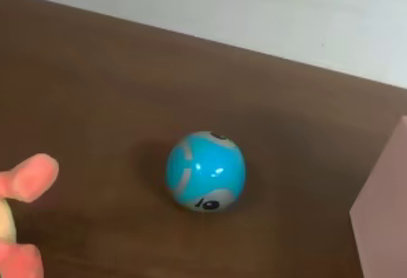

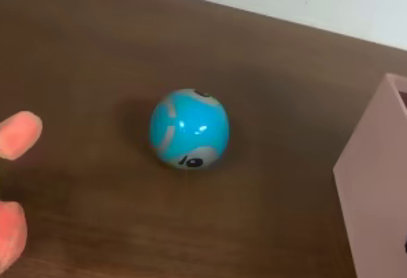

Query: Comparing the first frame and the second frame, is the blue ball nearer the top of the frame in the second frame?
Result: yes
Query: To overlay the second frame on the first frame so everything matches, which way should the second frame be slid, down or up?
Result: down
